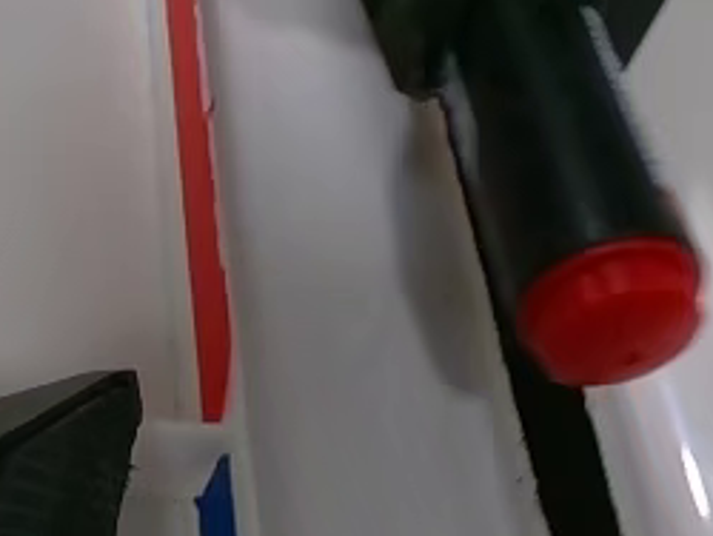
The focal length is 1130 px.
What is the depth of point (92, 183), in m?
0.147
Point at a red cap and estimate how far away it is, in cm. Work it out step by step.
Position in the image: (614, 309)
Endpoints: (522, 338), (697, 288)
Apparent span = sqrt((697 - 522)^2 + (338 - 288)^2) = 182 px
Real span ≈ 1.6 cm
Distance = focal length * real span / apparent span = 1130 * 1.6 / 182 = 9.9 cm
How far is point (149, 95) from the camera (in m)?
0.159
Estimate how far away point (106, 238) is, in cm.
14.3
